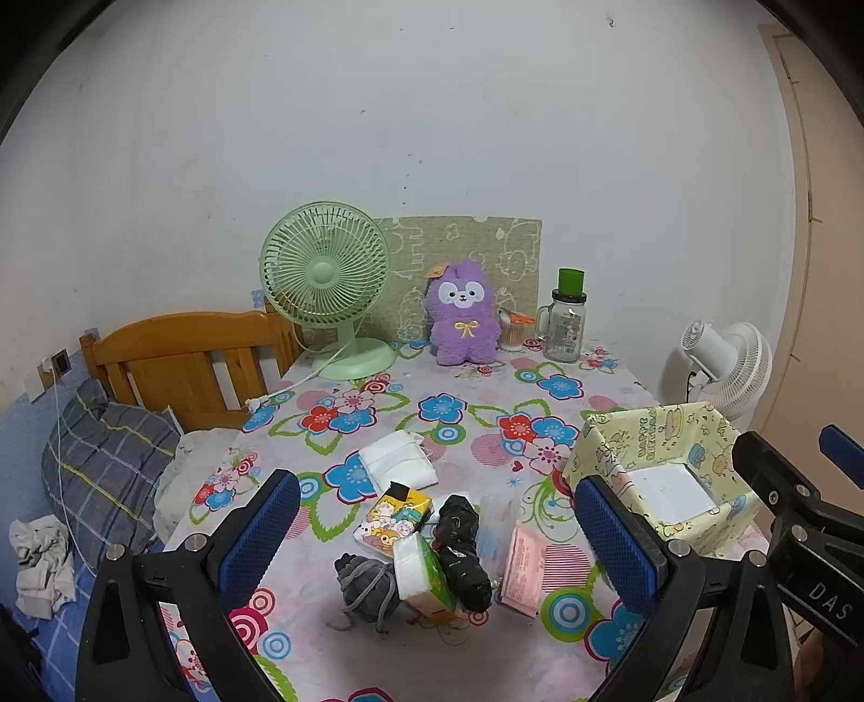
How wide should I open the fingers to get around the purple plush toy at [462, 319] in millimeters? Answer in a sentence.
Edge to edge, the purple plush toy at [462, 319] spans 143 millimetres.
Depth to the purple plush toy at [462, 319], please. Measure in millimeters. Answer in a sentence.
The z-distance from the camera to the purple plush toy at [462, 319] is 627 millimetres.
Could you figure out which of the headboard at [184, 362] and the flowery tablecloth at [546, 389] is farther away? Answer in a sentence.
Looking at the headboard at [184, 362] and the flowery tablecloth at [546, 389], the one further back is the headboard.
